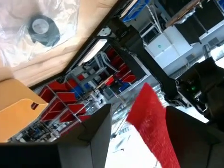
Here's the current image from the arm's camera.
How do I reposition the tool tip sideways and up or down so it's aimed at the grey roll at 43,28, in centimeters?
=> left 20.1 cm and up 5.7 cm
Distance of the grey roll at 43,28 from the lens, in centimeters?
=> 34.5 cm
